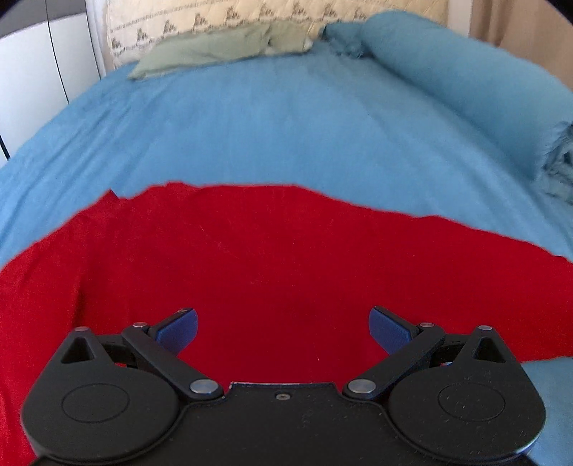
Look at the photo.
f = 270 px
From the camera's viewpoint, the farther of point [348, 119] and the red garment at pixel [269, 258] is point [348, 119].
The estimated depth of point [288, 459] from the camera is thirty-eight millimetres.
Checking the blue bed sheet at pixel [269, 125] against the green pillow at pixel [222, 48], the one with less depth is the blue bed sheet.
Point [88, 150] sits three hundred fifty-four millimetres from the camera.
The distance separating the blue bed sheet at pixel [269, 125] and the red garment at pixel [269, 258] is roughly two hundred forty-five millimetres.
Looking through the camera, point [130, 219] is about two hundred twenty-eight millimetres away.
